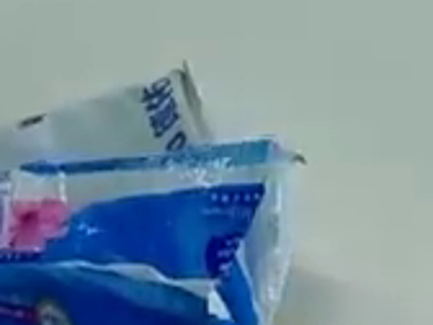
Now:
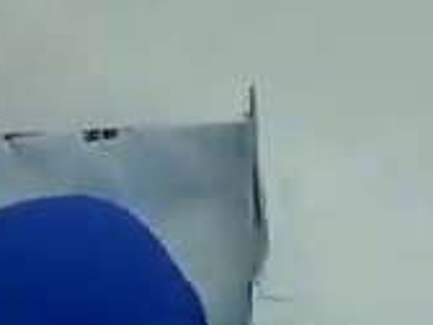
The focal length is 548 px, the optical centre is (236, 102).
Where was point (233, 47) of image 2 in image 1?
[116, 46]
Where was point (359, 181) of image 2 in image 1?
[221, 110]
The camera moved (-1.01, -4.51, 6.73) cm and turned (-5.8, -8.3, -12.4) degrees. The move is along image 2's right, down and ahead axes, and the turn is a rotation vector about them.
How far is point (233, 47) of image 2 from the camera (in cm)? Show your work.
In image 1: (116, 46)
Lens distortion: small
With the camera's turn undone = (116, 46) rotated by (5.8, 8.3, 12.4) degrees = (216, -25)
Shift in y = -25 - 47 = -72 px
Pixels from centre = -25 - 102 = -127 px
Depth = (focal length * move down - pixels from centre * move ahead) / shift = (548 * (-4.51) - (-127) * 6.73) / (-72) = (-2471.48 - (-854.71)) / (-72) = -1616.77 / (-72) = 22.5 cm
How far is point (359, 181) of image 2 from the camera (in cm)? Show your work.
In image 1: (221, 110)
Lens distortion: small
With the camera's turn undone = (221, 110) rotated by (5.8, 8.3, 12.4) degrees = (305, 60)
Shift in y = 60 - 181 = -121 px
Pixels from centre = 60 - 102 = -42 px
Depth = (focal length * move down - pixels from centre * move ahead) / shift = (548 * (-4.51) - (-42) * 6.73) / (-121) = (-2471.48 - (-282.66)) / (-121) = -2188.82 / (-121) = 18.1 cm
